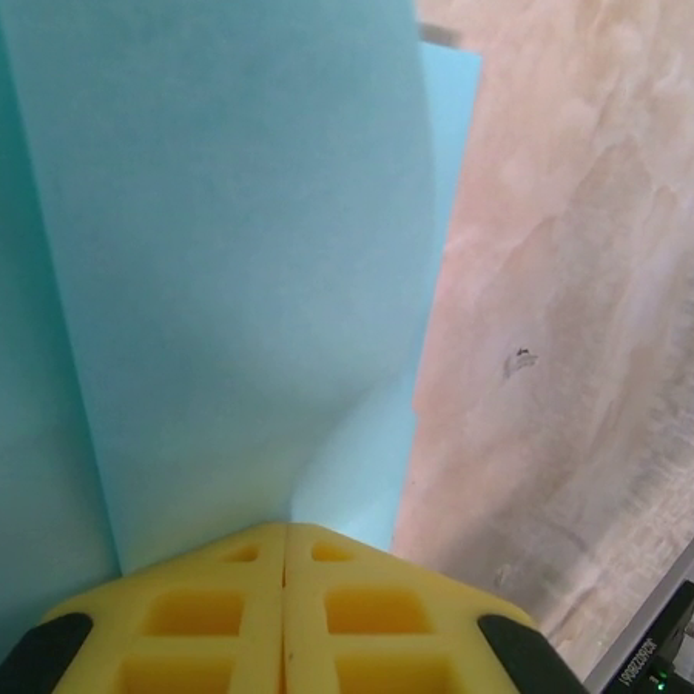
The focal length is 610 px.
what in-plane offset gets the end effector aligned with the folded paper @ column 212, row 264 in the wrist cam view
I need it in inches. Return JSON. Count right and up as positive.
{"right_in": -0.3, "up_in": 1.9}
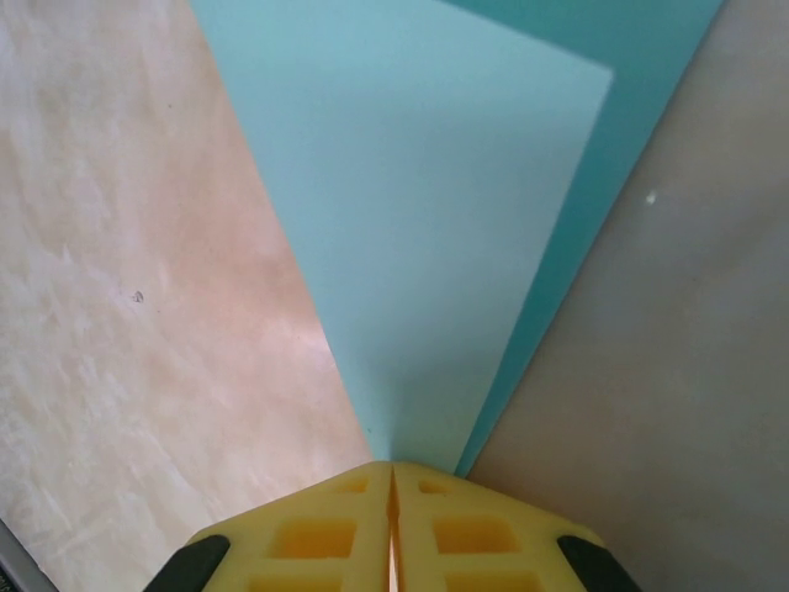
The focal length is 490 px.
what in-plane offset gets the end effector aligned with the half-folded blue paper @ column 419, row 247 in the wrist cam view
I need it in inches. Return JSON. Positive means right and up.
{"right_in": 0.1, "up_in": 1.8}
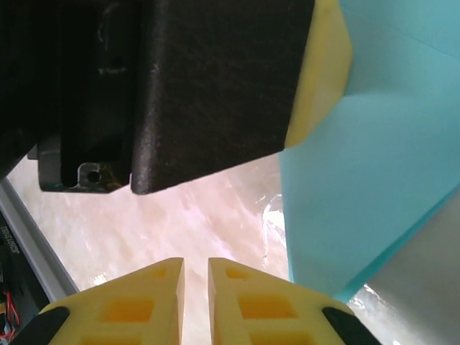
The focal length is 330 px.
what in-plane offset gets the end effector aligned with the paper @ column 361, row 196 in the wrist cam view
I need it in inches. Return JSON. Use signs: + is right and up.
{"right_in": 2.0, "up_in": 0.6}
